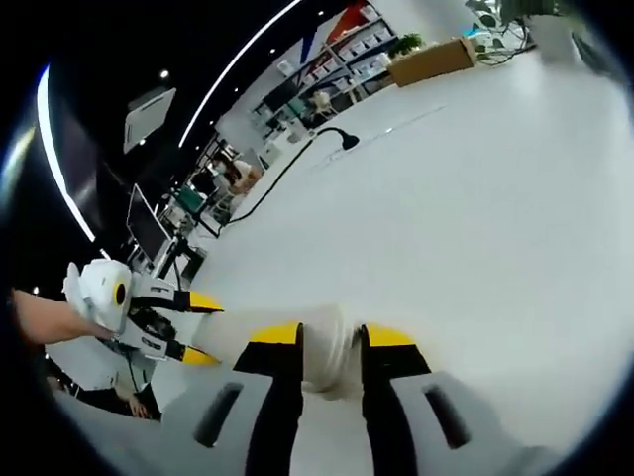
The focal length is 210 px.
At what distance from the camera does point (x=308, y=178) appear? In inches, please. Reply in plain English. From where the picture was taken, point (x=308, y=178) is about 16.4 inches away.
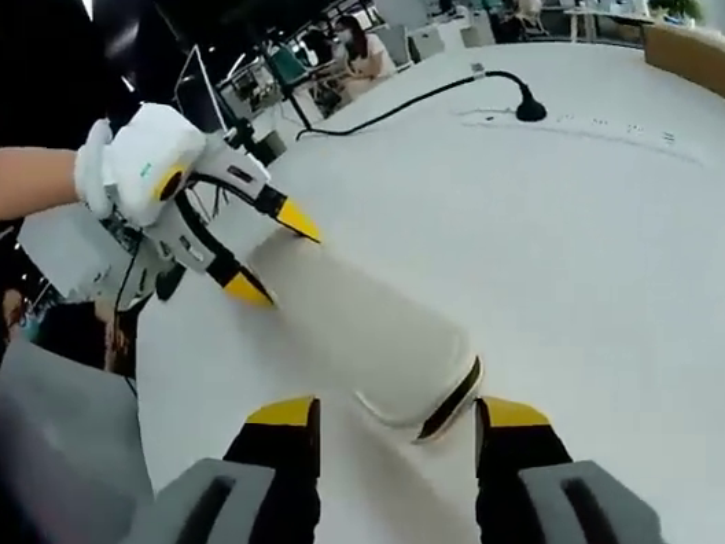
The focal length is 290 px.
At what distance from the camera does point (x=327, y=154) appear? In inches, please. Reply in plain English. From where the picture was taken, point (x=327, y=154) is about 18.0 inches away.
